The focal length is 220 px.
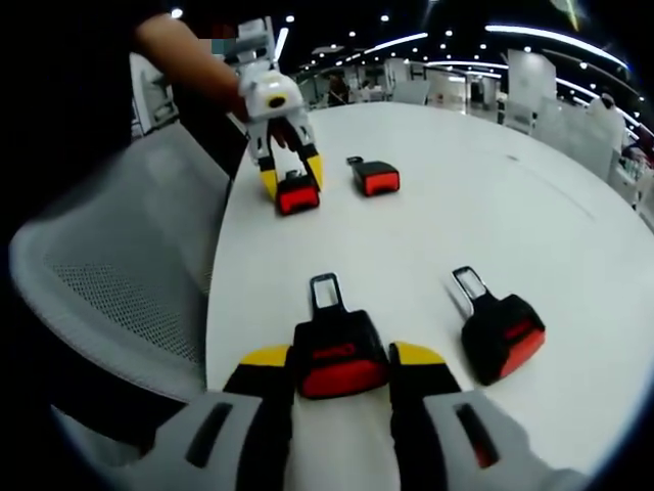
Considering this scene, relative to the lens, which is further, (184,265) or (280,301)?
(184,265)

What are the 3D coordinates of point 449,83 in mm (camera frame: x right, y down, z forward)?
(3112, -4561, 3928)

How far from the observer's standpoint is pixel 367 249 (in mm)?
193

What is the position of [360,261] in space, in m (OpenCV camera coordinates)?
(0.021, 0.009, 0.183)

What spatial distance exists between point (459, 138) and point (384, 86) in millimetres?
5981

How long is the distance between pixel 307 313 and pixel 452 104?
660.4cm

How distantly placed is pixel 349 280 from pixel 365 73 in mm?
6622

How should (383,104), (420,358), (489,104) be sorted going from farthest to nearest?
(489,104) > (383,104) > (420,358)

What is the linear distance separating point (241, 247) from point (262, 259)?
0.040 metres

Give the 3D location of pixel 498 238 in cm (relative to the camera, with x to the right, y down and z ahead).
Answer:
(16.8, -1.2, 17.6)

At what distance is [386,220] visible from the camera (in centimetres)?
22.2

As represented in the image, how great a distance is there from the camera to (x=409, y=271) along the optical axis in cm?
16.6

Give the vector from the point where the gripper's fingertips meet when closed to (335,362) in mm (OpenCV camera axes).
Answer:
(-4, -6, -28)

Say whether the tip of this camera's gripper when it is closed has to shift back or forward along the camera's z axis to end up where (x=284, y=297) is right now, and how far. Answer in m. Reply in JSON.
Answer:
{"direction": "forward", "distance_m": 0.040}

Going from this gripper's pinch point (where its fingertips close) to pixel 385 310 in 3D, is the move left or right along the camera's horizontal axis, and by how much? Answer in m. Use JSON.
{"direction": "right", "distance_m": 0.031}

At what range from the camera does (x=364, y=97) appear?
15.088 ft

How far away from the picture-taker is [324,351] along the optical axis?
10.6 centimetres

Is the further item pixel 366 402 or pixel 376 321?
pixel 376 321

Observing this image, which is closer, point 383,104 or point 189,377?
point 189,377

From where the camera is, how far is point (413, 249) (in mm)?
185

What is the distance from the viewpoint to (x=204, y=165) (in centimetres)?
34.2

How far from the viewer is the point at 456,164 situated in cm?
32.6

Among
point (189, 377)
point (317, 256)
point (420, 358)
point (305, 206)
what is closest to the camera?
point (420, 358)

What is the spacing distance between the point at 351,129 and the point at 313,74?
6292 mm

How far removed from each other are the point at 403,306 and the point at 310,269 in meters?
0.084

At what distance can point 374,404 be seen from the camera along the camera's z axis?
9.7 centimetres

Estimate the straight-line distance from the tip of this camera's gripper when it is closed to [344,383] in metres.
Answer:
0.032
